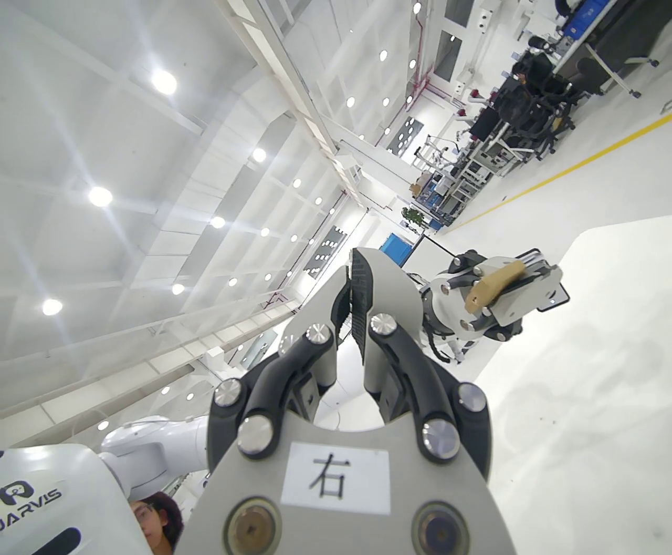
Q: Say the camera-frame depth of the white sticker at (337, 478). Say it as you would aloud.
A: Five centimetres
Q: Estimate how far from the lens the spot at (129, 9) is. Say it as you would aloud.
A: One hundred seventy-four centimetres
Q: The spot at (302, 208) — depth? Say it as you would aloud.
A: Five hundred sixty-nine centimetres
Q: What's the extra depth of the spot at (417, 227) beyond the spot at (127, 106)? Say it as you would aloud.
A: Three hundred seventy-two centimetres
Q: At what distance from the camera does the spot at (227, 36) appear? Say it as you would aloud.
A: Two hundred fifty centimetres
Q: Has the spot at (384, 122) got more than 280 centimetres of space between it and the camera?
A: Yes
